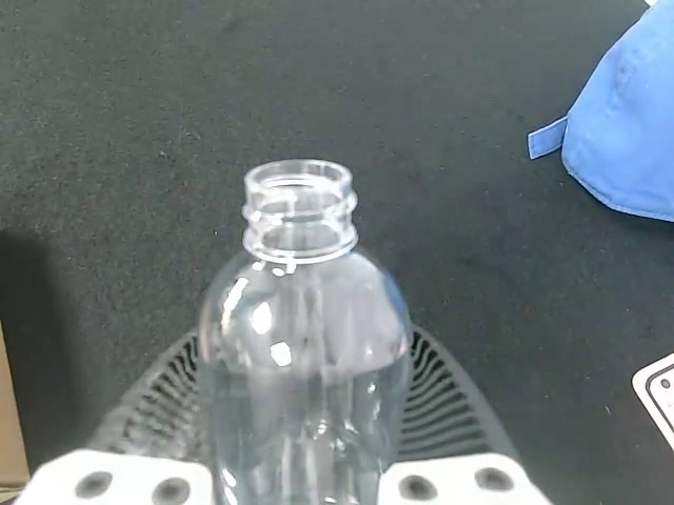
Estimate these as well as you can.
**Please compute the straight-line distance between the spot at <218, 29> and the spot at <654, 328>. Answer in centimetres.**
33.2 cm

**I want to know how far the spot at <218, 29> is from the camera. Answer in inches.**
13.1 in

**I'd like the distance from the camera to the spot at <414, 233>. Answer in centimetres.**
27.7 cm

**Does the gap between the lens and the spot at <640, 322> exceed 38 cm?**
nope

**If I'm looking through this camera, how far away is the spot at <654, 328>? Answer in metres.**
0.260 m

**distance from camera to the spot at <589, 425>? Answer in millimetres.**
241 mm

